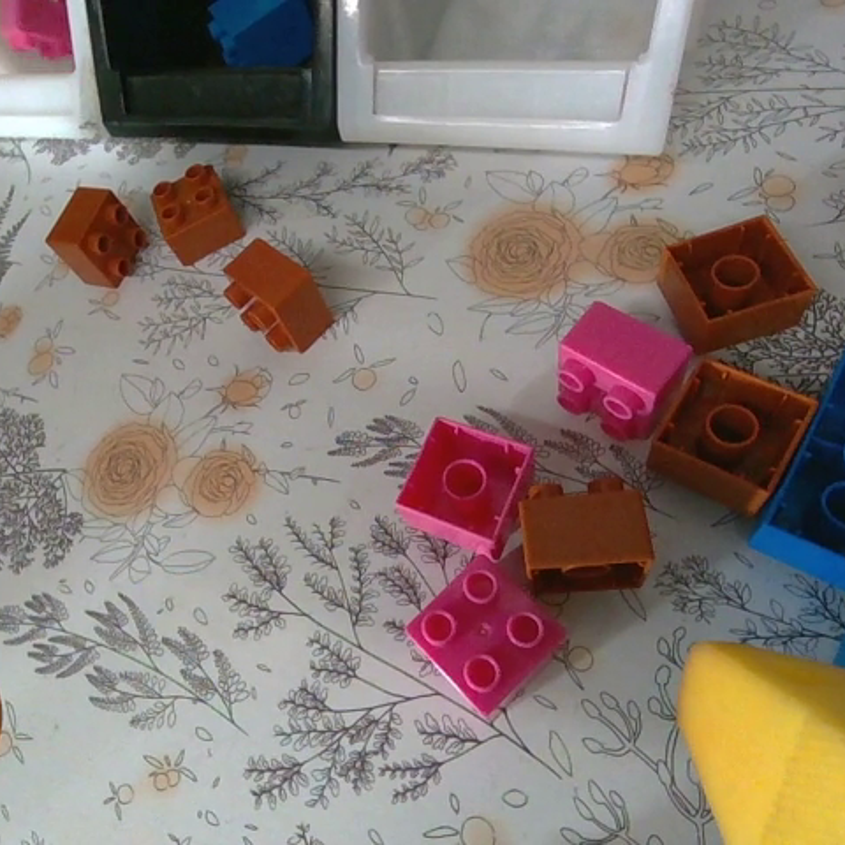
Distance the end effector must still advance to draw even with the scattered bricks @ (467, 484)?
Approx. 10.9 cm
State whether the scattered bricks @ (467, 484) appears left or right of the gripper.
Right
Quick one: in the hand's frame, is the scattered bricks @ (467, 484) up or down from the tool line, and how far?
Down: 3.3 cm
